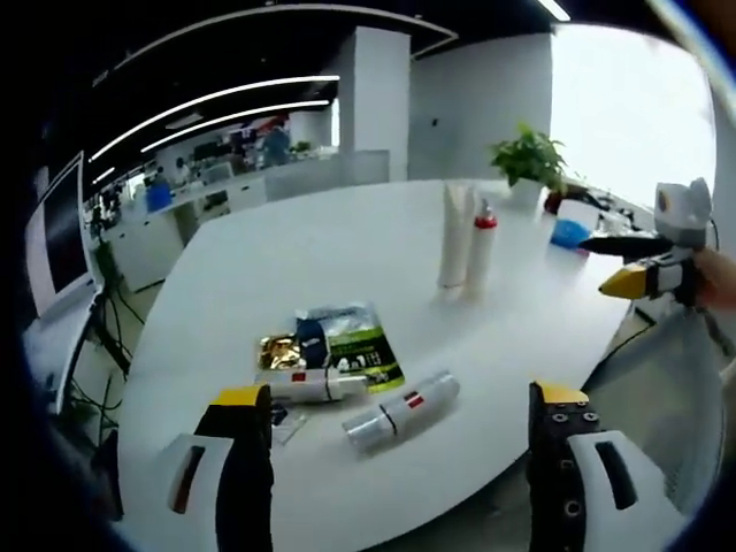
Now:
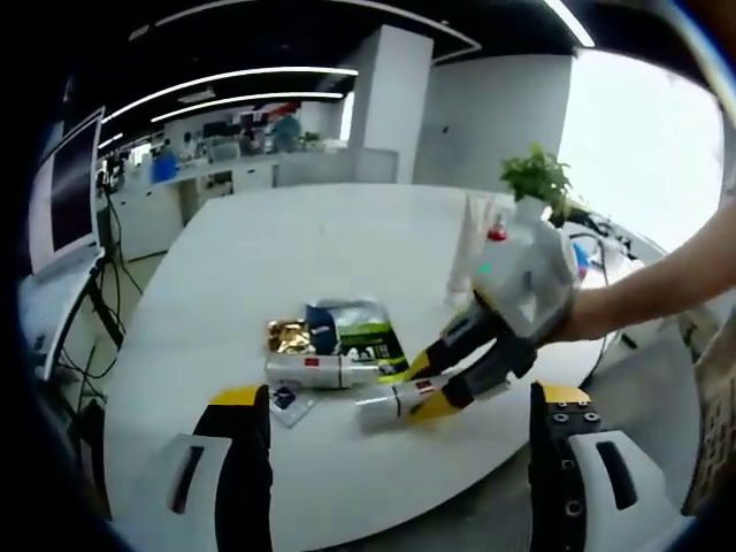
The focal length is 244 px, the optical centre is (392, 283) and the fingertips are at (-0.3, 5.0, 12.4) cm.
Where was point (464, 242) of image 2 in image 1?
[449, 233]
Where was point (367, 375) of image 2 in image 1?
[356, 386]
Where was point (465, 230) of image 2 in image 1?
[448, 221]
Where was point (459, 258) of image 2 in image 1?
[446, 251]
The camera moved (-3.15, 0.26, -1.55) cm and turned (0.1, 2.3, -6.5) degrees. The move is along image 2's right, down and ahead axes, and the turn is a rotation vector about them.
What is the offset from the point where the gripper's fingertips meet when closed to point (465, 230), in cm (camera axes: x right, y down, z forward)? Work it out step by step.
Same point in image 1: (448, 221)
Lens distortion: small
With the camera's turn undone = (448, 221) rotated by (-0.1, -2.3, 6.5) degrees = (444, 228)
Disparity in x = 444 - 465 = -21 px
Pixels from centre = 444 - 392 = 52 px
Depth = (focal length * move right - pixels from centre * move ahead) / disparity = (244 * (-3.15) - 52 * (-1.55)) / (-21) = (-768.6 - (-80.6)) / (-21) = -688 / (-21) = 32.8 cm
Right of the camera: about 10.2 cm
Down from the camera: about -7.4 cm
Offset = (right, down, depth) - fingertips = (10.2, -7.4, 32.8) - (-0.3, 5.0, 12.4) = (10.5, -12.4, 20.4) cm
Between the fingers? no
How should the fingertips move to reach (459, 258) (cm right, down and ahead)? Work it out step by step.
Same point in image 1: (446, 251)
Lens distortion: small
With the camera's turn undone = (446, 251) rotated by (-0.1, -2.3, 6.5) degrees = (439, 257)
Disparity in x = 439 - 459 = -20 px
Pixels from centre = 439 - 392 = 47 px
Depth = (focal length * move right - pixels from centre * move ahead) / disparity = (244 * (-3.15) - 47 * (-1.55)) / (-20) = (-768.6 - (-72.85)) / (-20) = -695.75 / (-20) = 34.8 cm
Right of the camera: about 9.8 cm
Down from the camera: about -3.7 cm
Offset = (right, down, depth) - fingertips = (9.8, -3.7, 34.8) - (-0.3, 5.0, 12.4) = (10.1, -8.7, 22.4) cm
Between the fingers? no
